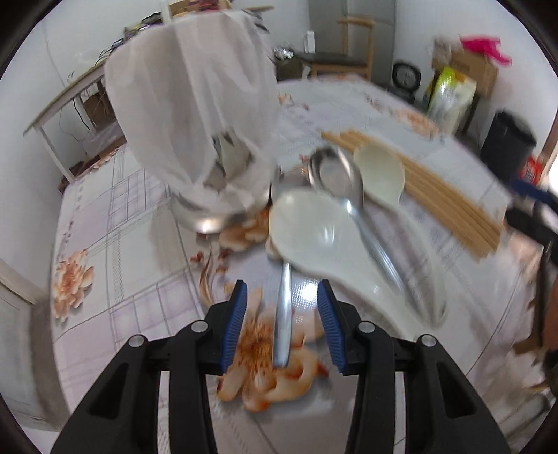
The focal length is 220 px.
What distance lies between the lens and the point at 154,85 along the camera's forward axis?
7.6cm

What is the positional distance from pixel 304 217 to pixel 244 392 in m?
0.138

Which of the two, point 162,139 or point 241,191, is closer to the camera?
point 162,139

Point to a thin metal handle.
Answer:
(283,310)

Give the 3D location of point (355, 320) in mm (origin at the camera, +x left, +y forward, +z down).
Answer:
(-31, 80, 35)

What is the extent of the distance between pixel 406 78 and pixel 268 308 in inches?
72.81

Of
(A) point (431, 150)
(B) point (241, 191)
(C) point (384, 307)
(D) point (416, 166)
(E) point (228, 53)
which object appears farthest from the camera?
(A) point (431, 150)

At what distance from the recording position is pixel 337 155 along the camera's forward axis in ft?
0.577

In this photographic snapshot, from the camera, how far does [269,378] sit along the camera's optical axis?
11.7 centimetres

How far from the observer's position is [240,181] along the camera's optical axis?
158mm

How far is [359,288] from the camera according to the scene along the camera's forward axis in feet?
0.482

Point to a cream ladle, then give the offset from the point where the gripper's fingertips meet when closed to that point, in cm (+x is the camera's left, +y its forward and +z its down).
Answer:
[379,174], offset (-9.9, 5.8, -9.4)

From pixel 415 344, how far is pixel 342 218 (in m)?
0.125

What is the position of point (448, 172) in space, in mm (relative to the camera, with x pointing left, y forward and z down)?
(-225, 211, -84)

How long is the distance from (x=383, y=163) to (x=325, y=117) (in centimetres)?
15.4

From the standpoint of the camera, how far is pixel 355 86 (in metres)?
0.384

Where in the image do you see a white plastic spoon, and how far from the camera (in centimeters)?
[314, 238], 16.5 centimeters

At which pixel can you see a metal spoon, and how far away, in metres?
[338,182], 0.182 metres

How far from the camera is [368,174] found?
18.9cm

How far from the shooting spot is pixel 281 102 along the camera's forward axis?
32.9cm

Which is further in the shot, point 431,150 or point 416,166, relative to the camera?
point 431,150
